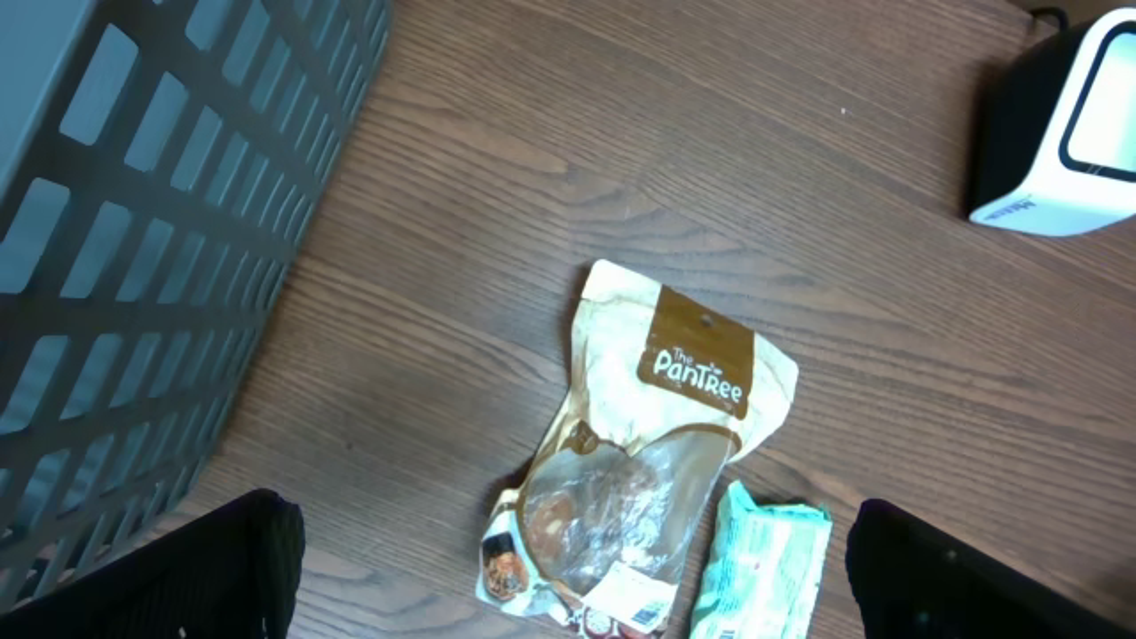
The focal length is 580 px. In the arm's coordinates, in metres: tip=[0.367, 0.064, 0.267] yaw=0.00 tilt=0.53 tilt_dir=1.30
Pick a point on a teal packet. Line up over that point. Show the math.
Teal packet: pixel (764, 570)
Going straight down, the gripper lands at: (504, 396)
Error right in the image ≈ 0.160 m
Error up in the image ≈ -0.107 m
Image right, in the arm's axes = (cos(yaw), sin(yaw)) = (cos(0.00), sin(0.00)) = (1.000, 0.000)
Image up, in the arm's axes = (-sin(yaw), cos(yaw)) = (0.000, 1.000)
Move = error right * image right + error up * image up = 0.160 * (1.000, 0.000) + (-0.107) * (0.000, 1.000) = (0.160, -0.107) m
Target = tip + move = (0.367, 0.064) + (0.160, -0.107) = (0.527, -0.043) m
Length of the move = sqrt(0.160^2 + (-0.107)^2) = 0.192 m
Lined up to begin with (within 0.02 m)? 0.192 >= 0.02, so no
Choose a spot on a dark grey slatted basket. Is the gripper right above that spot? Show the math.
Dark grey slatted basket: pixel (180, 109)
Going straight down, the gripper lands at: (504, 396)
Error right in the image ≈ -0.102 m
Error up in the image ≈ 0.098 m
Image right, in the arm's axes = (cos(yaw), sin(yaw)) = (cos(0.00), sin(0.00)) = (1.000, 0.000)
Image up, in the arm's axes = (-sin(yaw), cos(yaw)) = (0.000, 1.000)
Move = error right * image right + error up * image up = -0.102 * (1.000, 0.000) + 0.098 * (0.000, 1.000) = (-0.102, 0.098) m
Target = tip + move = (0.367, 0.064) + (-0.102, 0.098) = (0.265, 0.162) m
Length of the move = sqrt((-0.102)^2 + 0.098^2) = 0.141 m
Lined up (within 0.02 m)? 0.141 >= 0.02, so no
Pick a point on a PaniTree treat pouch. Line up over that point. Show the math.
PaniTree treat pouch: pixel (680, 393)
Going straight down, the gripper lands at: (504, 396)
Error right in the image ≈ 0.099 m
Error up in the image ≈ 0.005 m
Image right, in the arm's axes = (cos(yaw), sin(yaw)) = (cos(0.00), sin(0.00)) = (1.000, 0.000)
Image up, in the arm's axes = (-sin(yaw), cos(yaw)) = (0.000, 1.000)
Move = error right * image right + error up * image up = 0.099 * (1.000, 0.000) + 0.005 * (0.000, 1.000) = (0.099, 0.005) m
Target = tip + move = (0.367, 0.064) + (0.099, 0.005) = (0.466, 0.069) m
Length of the move = sqrt(0.099^2 + 0.005^2) = 0.099 m
Lined up to begin with (within 0.02 m)? 0.099 >= 0.02, so no
